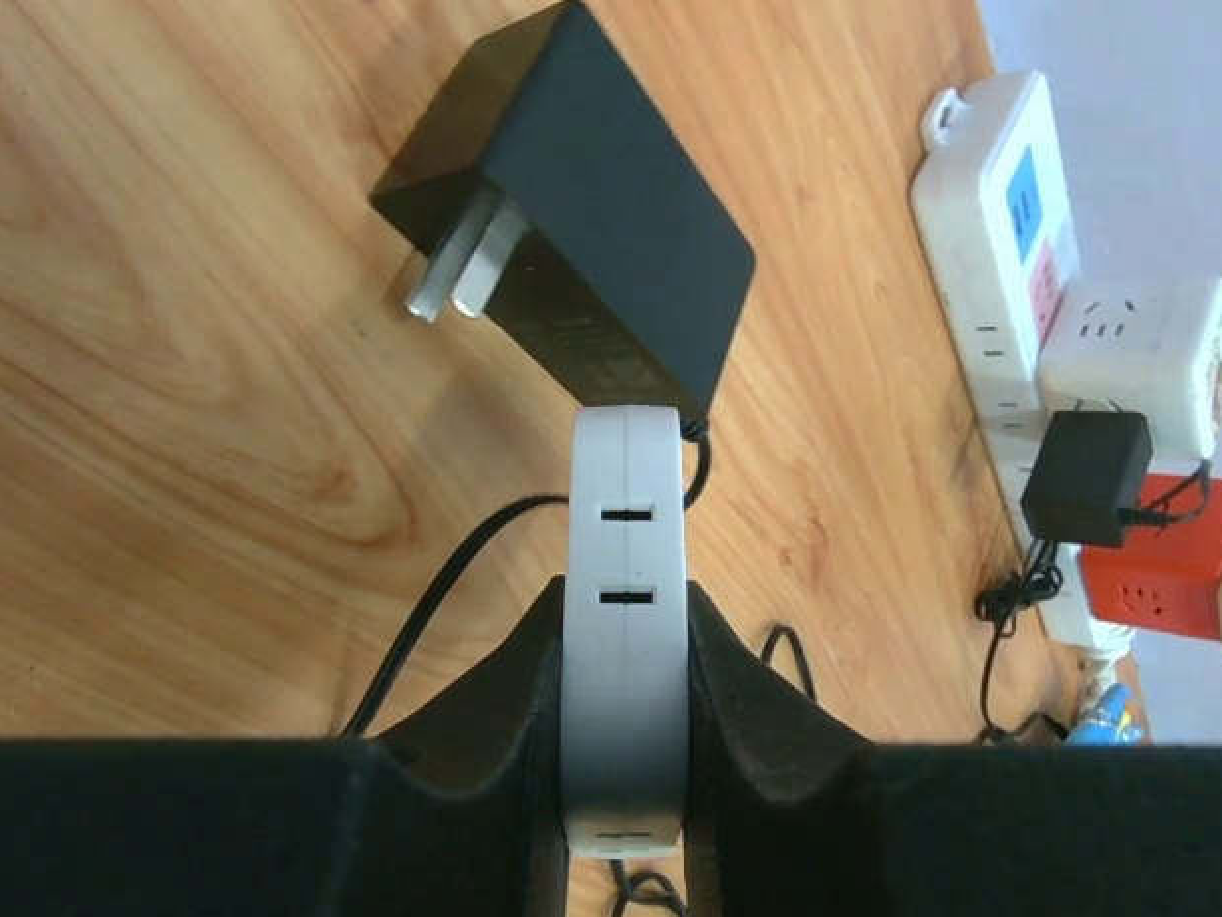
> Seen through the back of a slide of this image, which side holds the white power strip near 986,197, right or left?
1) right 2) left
2)
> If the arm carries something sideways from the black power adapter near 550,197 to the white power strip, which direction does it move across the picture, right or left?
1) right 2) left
1)
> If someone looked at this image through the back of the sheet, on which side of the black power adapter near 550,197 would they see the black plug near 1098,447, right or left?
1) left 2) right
1)
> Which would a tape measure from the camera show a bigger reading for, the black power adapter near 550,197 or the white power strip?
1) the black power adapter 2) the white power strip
2)
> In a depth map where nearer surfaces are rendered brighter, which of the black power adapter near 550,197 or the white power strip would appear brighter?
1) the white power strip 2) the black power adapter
2)
